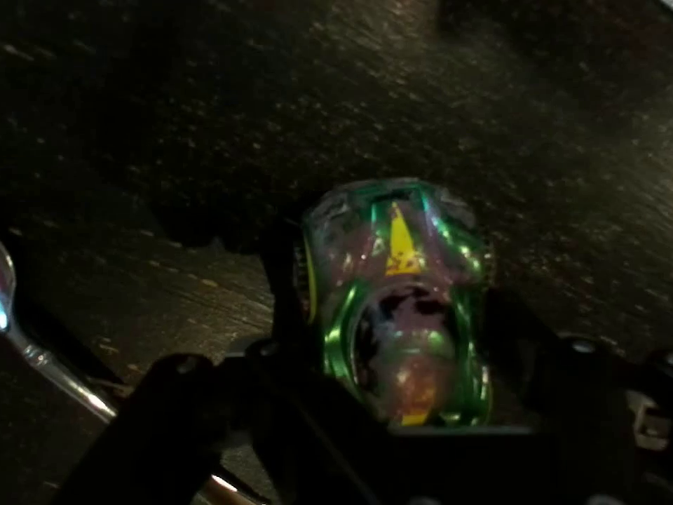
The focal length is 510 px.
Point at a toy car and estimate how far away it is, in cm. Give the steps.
Pixel: (392, 254)
Edges: (301, 301), (481, 301)
Size in the image = 481 − 301 = 180 px
Real size ≈ 5.1 cm
Depth = focal length × real size ÷ size in the image = 510 × 5.1 ÷ 180 = 14.4 cm
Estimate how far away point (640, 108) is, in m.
0.180
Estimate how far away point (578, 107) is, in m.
0.177
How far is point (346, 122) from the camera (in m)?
0.167
